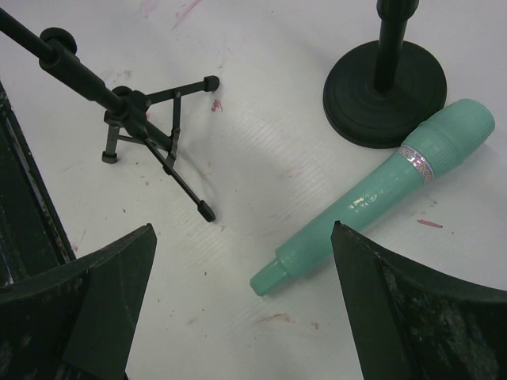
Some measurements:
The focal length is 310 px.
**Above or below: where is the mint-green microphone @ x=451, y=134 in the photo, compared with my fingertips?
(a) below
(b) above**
(b) above

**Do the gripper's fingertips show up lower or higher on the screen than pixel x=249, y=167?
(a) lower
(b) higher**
(a) lower

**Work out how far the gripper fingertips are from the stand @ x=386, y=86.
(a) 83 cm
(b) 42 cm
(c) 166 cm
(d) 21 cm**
(d) 21 cm

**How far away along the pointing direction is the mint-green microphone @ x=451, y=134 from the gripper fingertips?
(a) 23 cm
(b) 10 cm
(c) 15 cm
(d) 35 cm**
(b) 10 cm

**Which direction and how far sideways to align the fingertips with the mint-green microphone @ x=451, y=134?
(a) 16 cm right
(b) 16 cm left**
(a) 16 cm right

